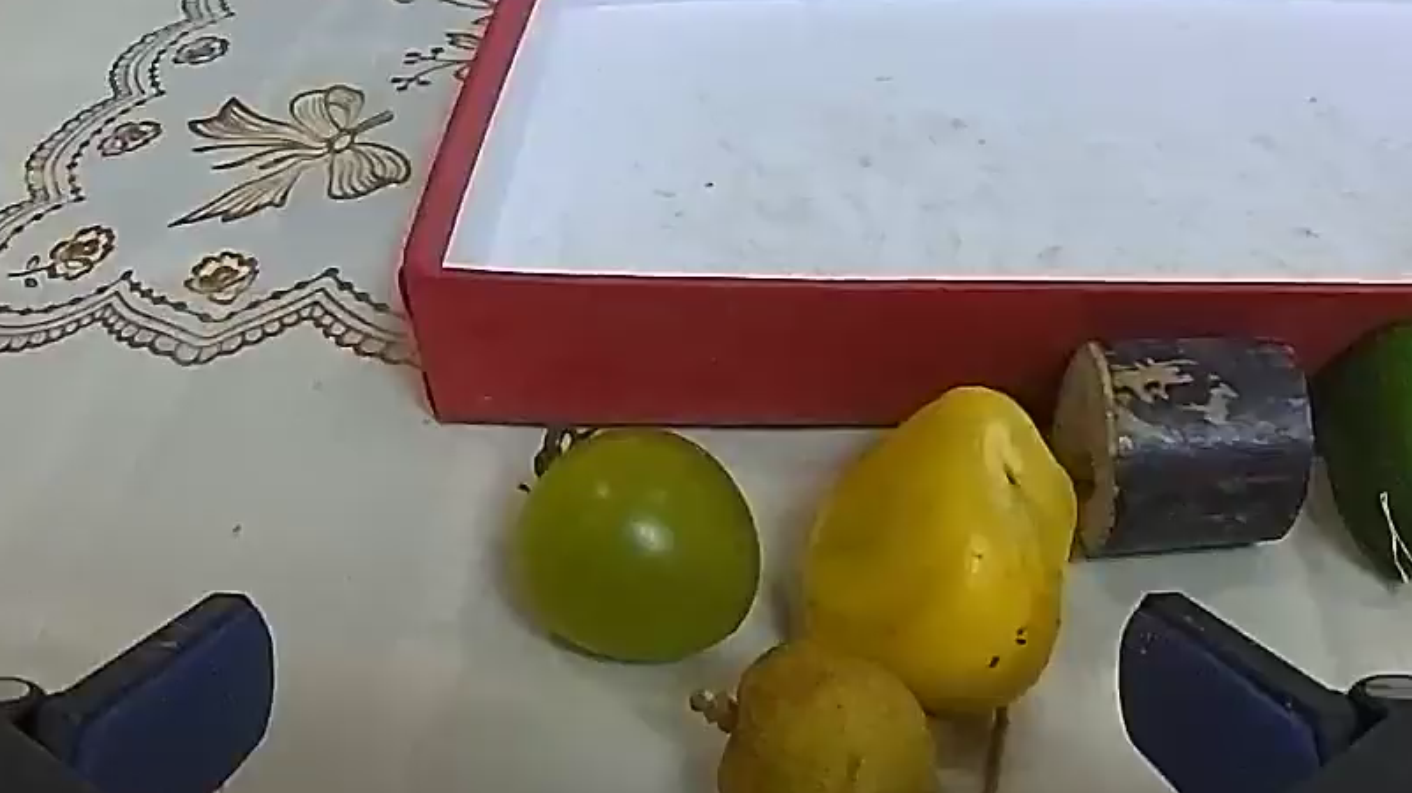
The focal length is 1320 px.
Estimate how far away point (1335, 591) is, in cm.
19.5
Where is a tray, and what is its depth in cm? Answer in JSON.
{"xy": [1136, 311], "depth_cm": 20.8}
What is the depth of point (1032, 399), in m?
0.220
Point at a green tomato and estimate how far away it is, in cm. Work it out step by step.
Position in the image: (637, 541)
Endpoints: (506, 546), (760, 546)
Apparent size = 760 - 506 = 254 px
Actual size ≈ 3.7 cm
Distance from the camera = focal length · actual size / apparent size = 1320 · 3.7 / 254 = 19.2 cm
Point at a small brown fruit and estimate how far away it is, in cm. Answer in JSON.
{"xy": [827, 762], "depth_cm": 14.9}
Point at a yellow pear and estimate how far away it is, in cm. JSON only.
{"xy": [945, 550], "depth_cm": 16.8}
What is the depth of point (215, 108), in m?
0.344
